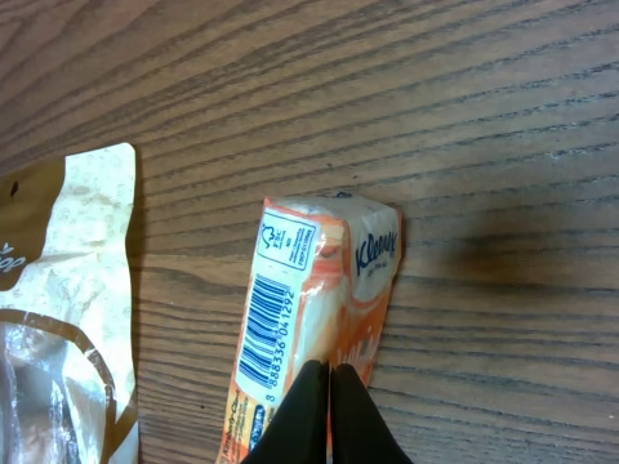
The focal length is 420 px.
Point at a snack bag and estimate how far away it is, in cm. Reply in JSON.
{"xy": [326, 255], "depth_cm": 9.5}
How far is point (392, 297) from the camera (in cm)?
14.3
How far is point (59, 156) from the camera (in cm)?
20.1
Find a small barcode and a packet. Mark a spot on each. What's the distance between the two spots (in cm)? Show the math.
Small barcode: pixel (268, 295), depth ≈ 9.9 cm
Packet: pixel (29, 272), depth ≈ 17.4 cm
Gap across the image ≈ 11.2 cm
Depth gap = 17.4 - 9.9 = 7.5 cm
Straight-line distance = √(gap across the image² + depth gap²) = √(11.2² + 7.5²) = 13.5 cm
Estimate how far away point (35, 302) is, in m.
0.172
